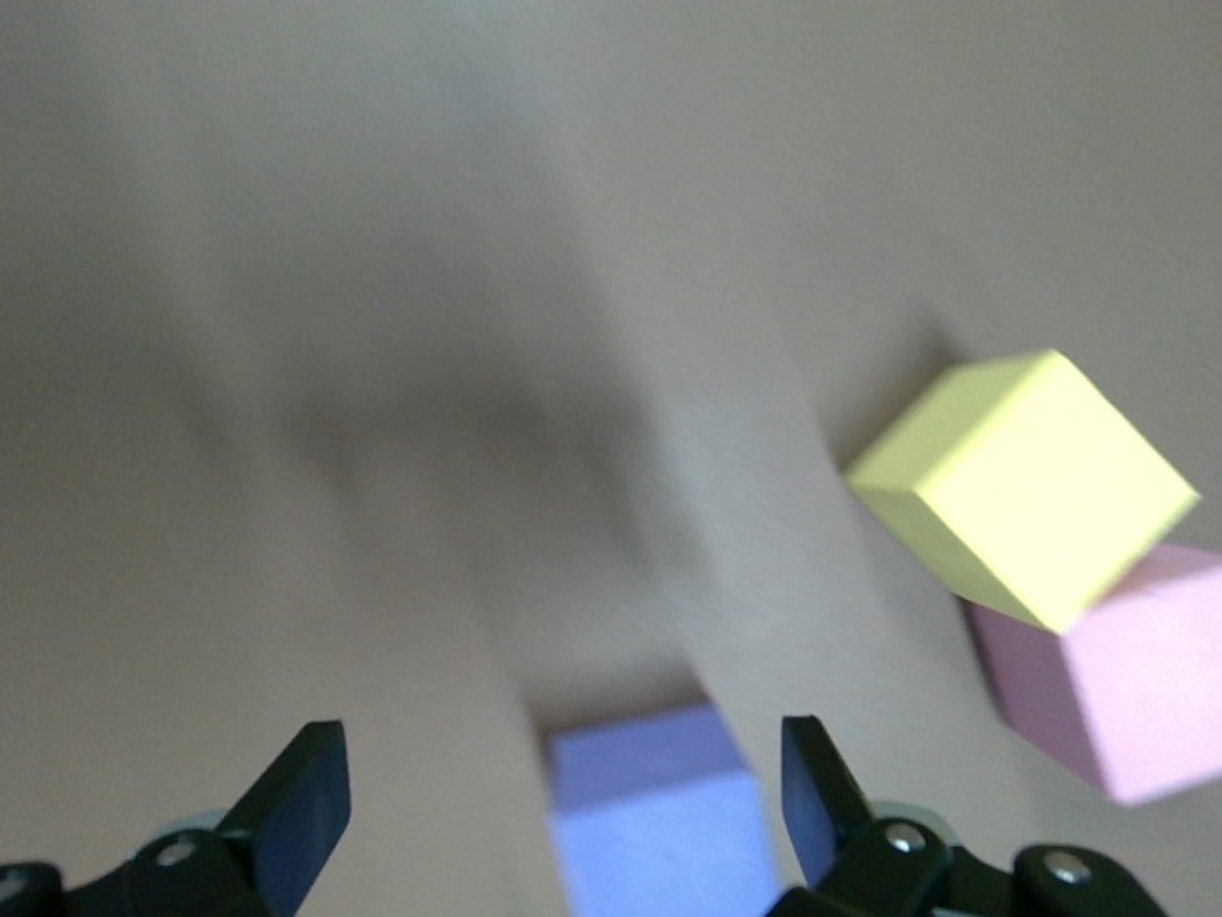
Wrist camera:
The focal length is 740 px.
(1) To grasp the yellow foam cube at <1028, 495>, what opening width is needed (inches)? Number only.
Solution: 3.4
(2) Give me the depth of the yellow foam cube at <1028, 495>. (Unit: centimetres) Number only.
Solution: 21.2
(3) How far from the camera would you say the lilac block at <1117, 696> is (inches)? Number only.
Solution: 8.5
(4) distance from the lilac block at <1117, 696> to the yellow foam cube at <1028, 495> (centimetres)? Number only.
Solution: 6.7
